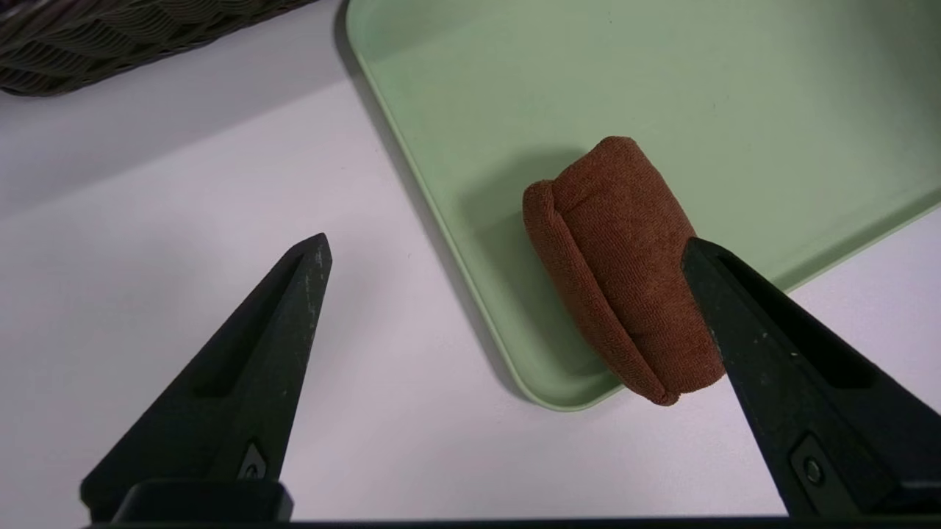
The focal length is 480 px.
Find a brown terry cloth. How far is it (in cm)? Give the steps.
Position in the image: (609, 230)
Edge pixels: (572, 164), (696, 389)
Size in pixels = √((696 − 572)² + (389 − 164)²) = 257 px
Physical size ≈ 12.0 cm
Depth = focal length × physical size / size in pixels = 480 × 12.0 / 257 = 22.4 cm
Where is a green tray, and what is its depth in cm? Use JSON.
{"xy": [773, 94], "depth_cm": 30.8}
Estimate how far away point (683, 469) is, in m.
0.277
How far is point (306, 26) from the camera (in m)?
0.272
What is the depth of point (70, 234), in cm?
24.4
